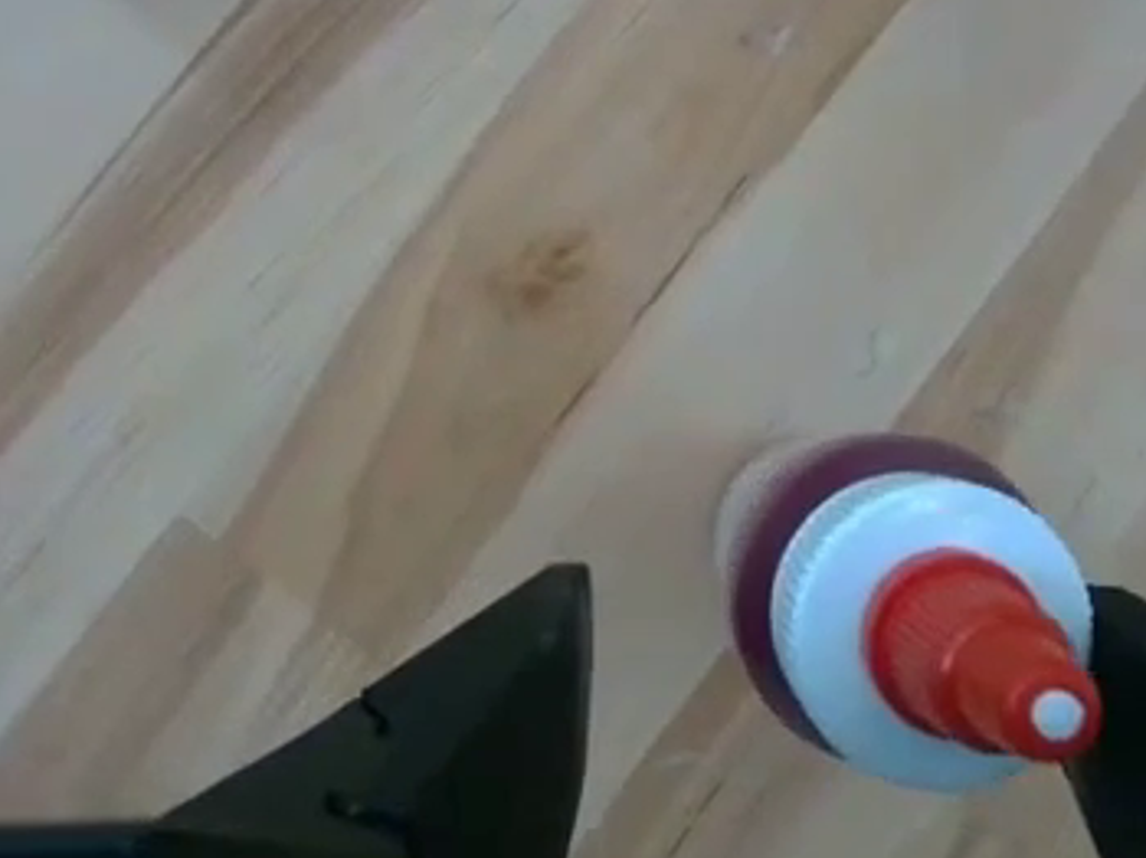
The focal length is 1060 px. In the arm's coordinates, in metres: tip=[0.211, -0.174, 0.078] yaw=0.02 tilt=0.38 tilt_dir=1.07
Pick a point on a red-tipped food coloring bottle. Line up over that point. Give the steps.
Red-tipped food coloring bottle: at (898, 620)
Where the gripper would land: (833, 621)
Gap right in the image ~ -0.001 m
Gap up in the image ~ 0.005 m
Image right, in the arm's axes = (cos(yaw), sin(yaw)) = (cos(0.02), sin(0.02)) = (1.000, 0.020)
Image up, in the arm's axes = (-sin(yaw), cos(yaw)) = (-0.020, 1.000)
Move = gap right * image right + gap up * image up = -0.001 * (1.000, 0.020) + 0.005 * (-0.020, 1.000) = (-0.001, 0.005) m
Target = tip + move = (0.211, -0.174) + (-0.001, 0.005) = (0.210, -0.169) m
Distance to move = sqrt((-0.001)**2 + 0.005**2) = 0.005 m
Lined up before the move (within 0.02 m)? 0.005 < 0.02, so yes
